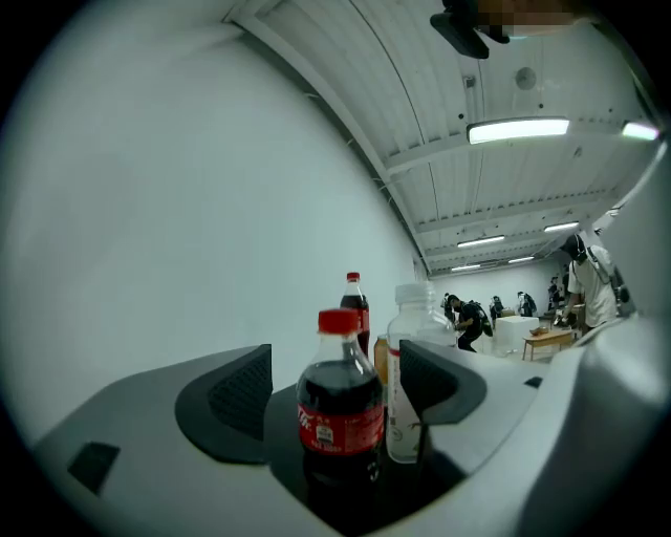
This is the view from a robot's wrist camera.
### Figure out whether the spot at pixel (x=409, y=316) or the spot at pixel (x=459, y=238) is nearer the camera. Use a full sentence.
In this photo, of the spot at pixel (x=459, y=238) and the spot at pixel (x=409, y=316), the one closer to the camera is the spot at pixel (x=409, y=316).

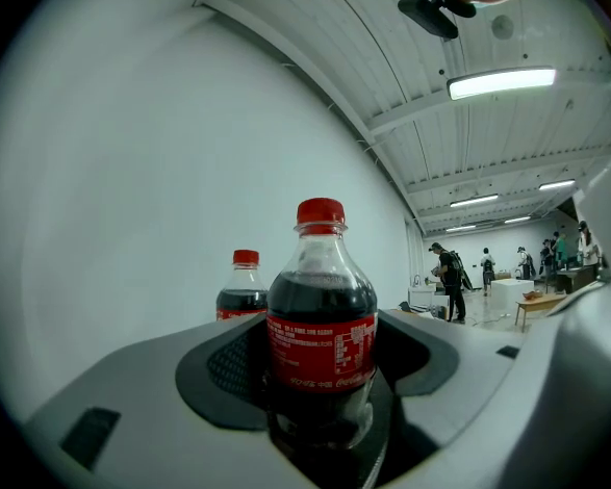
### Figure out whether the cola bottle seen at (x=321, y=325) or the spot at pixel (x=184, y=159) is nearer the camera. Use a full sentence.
In this photo, of the spot at pixel (x=184, y=159) and the cola bottle seen at (x=321, y=325), the one closer to the camera is the cola bottle seen at (x=321, y=325).

